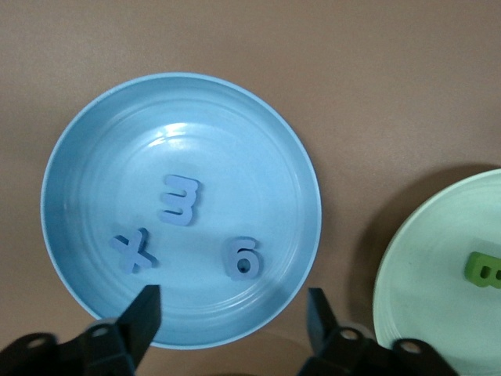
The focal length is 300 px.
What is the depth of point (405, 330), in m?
0.229
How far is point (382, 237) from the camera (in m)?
0.242
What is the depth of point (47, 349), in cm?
10.1
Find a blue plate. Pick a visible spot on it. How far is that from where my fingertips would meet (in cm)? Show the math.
Where the fingertips would meet: at (233, 306), depth ≈ 16.4 cm
Blue plate: at (79, 141), depth ≈ 20.7 cm
Forward = object depth - fingertip depth = 20.7 - 16.4 = 4.3 cm
Right of the fingertips ≈ -10.9 cm
Down from the fingertips ≈ -9.7 cm
Distance = √(forward² + right² + down²) = √(4.3² + (-10.9)² + (-9.7)²) = 15.2 cm
